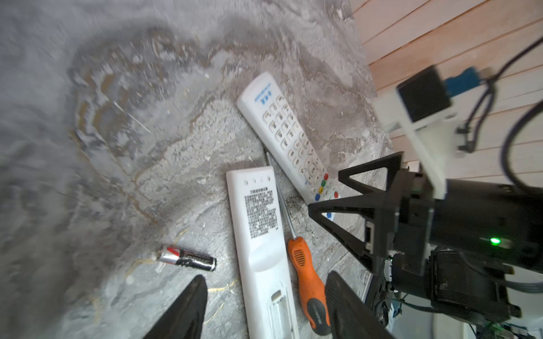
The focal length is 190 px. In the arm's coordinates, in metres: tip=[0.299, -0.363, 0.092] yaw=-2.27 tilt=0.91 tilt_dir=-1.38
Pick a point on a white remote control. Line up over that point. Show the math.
White remote control: pixel (266, 286)
Spot straight below the gripper: (207, 261)
Error right in the image ≈ 0.051 m
Error up in the image ≈ -0.025 m
Image right, in the arm's axes = (cos(yaw), sin(yaw)) = (cos(-2.27), sin(-2.27)) = (-0.644, -0.765)
Image up, in the arm's axes = (-sin(yaw), cos(yaw)) = (0.765, -0.644)
Move = error right × image right + error up × image up = 0.051 × (-0.644, -0.765) + (-0.025) × (0.765, -0.644) = (-0.052, -0.023) m
Target = tip + move = (0.299, -0.363) + (-0.052, -0.023) = (0.247, -0.386) m
Distance to move = √((-0.052)² + (-0.023)²) = 0.057 m
Lined up to begin with (within 0.02 m)? 0.057 ≥ 0.02, so no
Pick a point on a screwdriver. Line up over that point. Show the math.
Screwdriver: pixel (310, 283)
Spot straight below the gripper: (207, 261)
Error right in the image ≈ 0.110 m
Error up in the image ≈ -0.034 m
Image right, in the arm's axes = (cos(yaw), sin(yaw)) = (cos(-2.27), sin(-2.27)) = (-0.644, -0.765)
Image up, in the arm's axes = (-sin(yaw), cos(yaw)) = (0.765, -0.644)
Move = error right × image right + error up × image up = 0.110 × (-0.644, -0.765) + (-0.034) × (0.765, -0.644) = (-0.097, -0.062) m
Target = tip + move = (0.299, -0.363) + (-0.097, -0.062) = (0.202, -0.425) m
Distance to move = √((-0.097)² + (-0.062)²) = 0.115 m
Lined up to begin with (within 0.02 m)? 0.115 ≥ 0.02, so no
